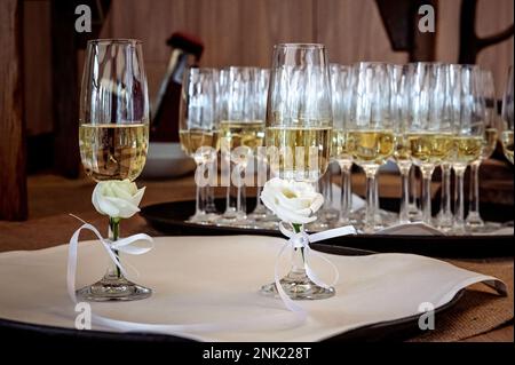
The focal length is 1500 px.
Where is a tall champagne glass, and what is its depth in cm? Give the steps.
Position in the image: (113, 137)
Endpoints: (113, 39), (113, 300)
Span in pixels = 300 - 39 = 261 px
Physical span: about 20.5 cm
Distance from the camera = focal length * physical span / span in pixels = 1500 * 20.5 / 261 = 117.8 cm
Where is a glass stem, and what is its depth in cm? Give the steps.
Position in the image: (371, 199)
Endpoints: (370, 232), (371, 166)
Span in pixels = sqrt((371 - 370)^2 + (232 - 166)^2) = 66 px
Physical span: about 7.1 cm
Distance from the camera = focal length * physical span / span in pixels = 1500 * 7.1 / 66 = 161.4 cm
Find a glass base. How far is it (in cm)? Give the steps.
Position in the image: (299, 288)
Endpoints: (262, 286), (335, 291)
Span in pixels = sqrt((335 - 262)^2 + (291 - 286)^2) = 73 px
Physical span: about 5.7 cm
Distance from the camera = focal length * physical span / span in pixels = 1500 * 5.7 / 73 = 117.1 cm
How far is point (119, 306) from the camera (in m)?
1.116
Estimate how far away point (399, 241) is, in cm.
140.1
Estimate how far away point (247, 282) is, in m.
1.190
